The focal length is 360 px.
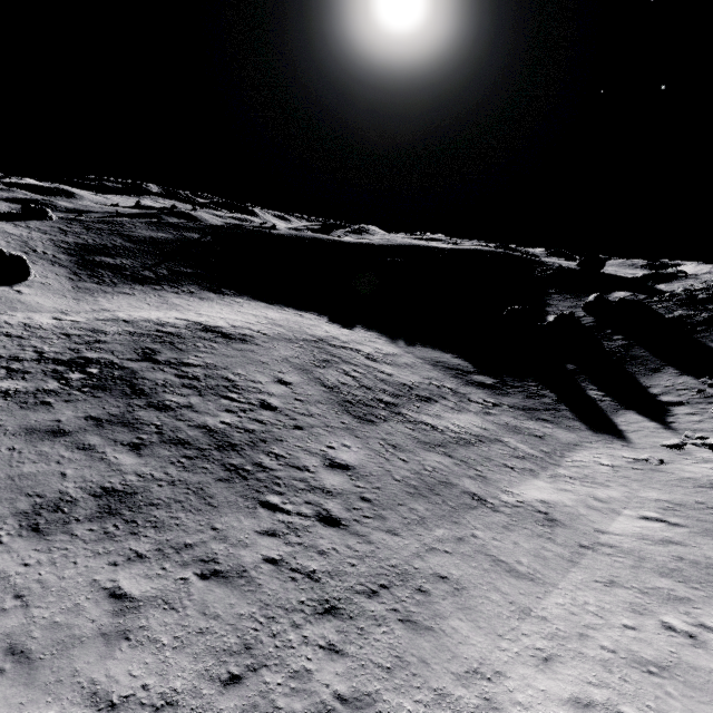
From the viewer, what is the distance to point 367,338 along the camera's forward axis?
3384cm

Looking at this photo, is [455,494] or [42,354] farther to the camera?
[42,354]

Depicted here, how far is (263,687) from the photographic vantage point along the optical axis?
25.9 feet

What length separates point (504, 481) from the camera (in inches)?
663

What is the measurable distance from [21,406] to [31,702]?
43.1 ft

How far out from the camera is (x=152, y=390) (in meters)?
18.7

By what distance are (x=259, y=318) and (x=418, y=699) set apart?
30.4 metres

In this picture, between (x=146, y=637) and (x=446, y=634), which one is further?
(x=446, y=634)

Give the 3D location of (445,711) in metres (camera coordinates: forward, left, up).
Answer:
(7.95, -1.97, -7.91)

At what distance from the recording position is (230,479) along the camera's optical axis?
14.0 metres

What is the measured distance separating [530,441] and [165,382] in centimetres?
2098

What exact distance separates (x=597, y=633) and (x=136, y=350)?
25677 mm

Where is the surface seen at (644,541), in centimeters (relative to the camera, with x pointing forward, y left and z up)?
(1337, -1080, -696)

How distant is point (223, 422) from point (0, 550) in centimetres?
839

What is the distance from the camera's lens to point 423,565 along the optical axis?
38.4ft

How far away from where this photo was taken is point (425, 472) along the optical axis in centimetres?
1641

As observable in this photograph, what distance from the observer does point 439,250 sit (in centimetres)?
6291

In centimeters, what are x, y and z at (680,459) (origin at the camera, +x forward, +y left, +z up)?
(1820, -1653, -526)

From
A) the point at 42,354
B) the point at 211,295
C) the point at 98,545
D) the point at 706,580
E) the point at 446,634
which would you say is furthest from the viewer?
the point at 211,295

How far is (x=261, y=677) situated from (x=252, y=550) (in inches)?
138

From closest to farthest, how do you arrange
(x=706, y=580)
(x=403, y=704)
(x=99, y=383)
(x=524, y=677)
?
(x=403, y=704)
(x=524, y=677)
(x=706, y=580)
(x=99, y=383)

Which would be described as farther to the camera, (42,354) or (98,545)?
(42,354)

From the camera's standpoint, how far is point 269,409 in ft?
62.1
